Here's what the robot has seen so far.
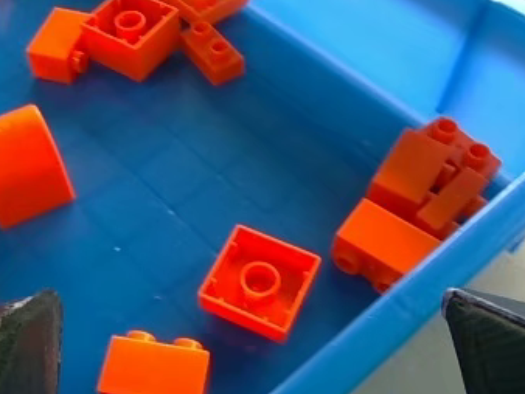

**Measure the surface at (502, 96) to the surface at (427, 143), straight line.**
The surface at (427, 143) lies at a distance from the surface at (502, 96) of about 0.029 m.

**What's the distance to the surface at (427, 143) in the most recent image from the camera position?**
The range from the camera to the surface at (427, 143) in the most recent image is 0.228 m.

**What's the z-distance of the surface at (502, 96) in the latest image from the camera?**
The camera depth at the surface at (502, 96) in the latest image is 0.225 m.

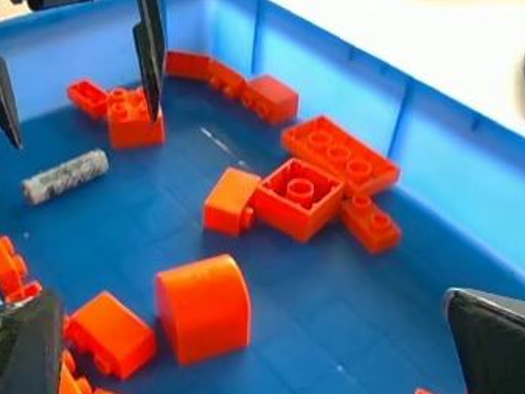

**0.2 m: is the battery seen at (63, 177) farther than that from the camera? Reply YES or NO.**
YES.

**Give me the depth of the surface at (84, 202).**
Relative to the camera, the surface at (84, 202) sits at a depth of 0.305 m.

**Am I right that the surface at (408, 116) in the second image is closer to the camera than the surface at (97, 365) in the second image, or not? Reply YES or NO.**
NO.

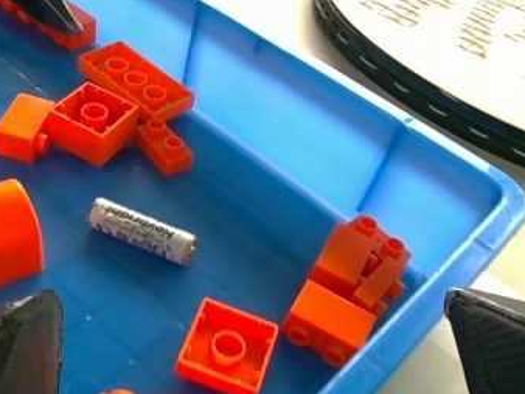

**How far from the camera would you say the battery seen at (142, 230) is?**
The battery seen at (142, 230) lies at roughly 0.248 m from the camera.

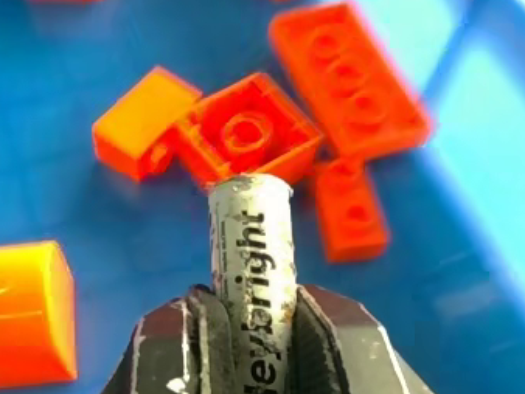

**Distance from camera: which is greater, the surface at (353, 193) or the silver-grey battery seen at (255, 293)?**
Seen from the camera, of the surface at (353, 193) and the silver-grey battery seen at (255, 293) the further one is the surface at (353, 193).

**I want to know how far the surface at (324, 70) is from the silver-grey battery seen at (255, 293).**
distance from the surface at (324, 70) to the silver-grey battery seen at (255, 293) is roughly 0.130 m

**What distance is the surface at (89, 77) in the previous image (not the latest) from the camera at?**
The distance from the camera to the surface at (89, 77) in the previous image (not the latest) is 0.320 m.

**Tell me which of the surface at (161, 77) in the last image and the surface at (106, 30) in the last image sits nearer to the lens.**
Between the surface at (161, 77) in the last image and the surface at (106, 30) in the last image, the one more in the foreground is the surface at (161, 77) in the last image.

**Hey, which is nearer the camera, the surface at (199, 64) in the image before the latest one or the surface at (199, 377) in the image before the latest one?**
In the comparison between the surface at (199, 64) in the image before the latest one and the surface at (199, 377) in the image before the latest one, the closer to the camera is the surface at (199, 377) in the image before the latest one.

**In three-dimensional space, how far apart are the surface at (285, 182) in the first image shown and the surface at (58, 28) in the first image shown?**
The actual distance between the surface at (285, 182) in the first image shown and the surface at (58, 28) in the first image shown is close to 0.121 m.

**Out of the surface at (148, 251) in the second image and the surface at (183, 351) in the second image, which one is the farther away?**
Measured from the camera, the farther of the surface at (148, 251) in the second image and the surface at (183, 351) in the second image is the surface at (148, 251) in the second image.

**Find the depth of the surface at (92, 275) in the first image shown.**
The distance between the lens and the surface at (92, 275) in the first image shown is 0.207 m.

